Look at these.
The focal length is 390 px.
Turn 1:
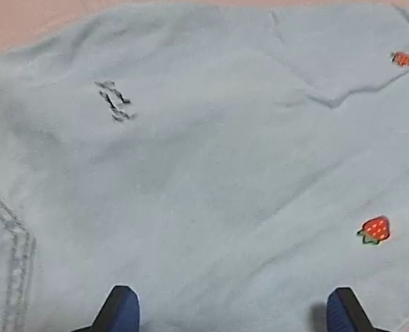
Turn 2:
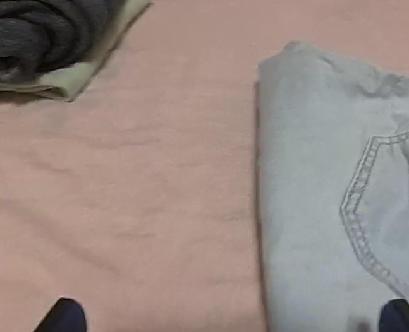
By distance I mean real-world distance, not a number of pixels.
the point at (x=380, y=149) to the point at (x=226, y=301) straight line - 10.4 centimetres
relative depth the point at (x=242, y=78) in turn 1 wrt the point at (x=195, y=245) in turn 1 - 6.0 centimetres
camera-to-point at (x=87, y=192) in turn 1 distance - 14.5 centimetres
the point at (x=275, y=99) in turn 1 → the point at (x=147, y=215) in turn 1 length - 8.8 centimetres
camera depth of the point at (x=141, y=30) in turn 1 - 21.0 centimetres
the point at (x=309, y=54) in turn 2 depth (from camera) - 22.0 centimetres
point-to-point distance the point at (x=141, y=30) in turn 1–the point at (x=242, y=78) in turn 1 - 6.5 centimetres
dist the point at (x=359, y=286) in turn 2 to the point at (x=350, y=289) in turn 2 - 0.4 centimetres
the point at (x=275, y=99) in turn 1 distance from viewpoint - 18.8 centimetres
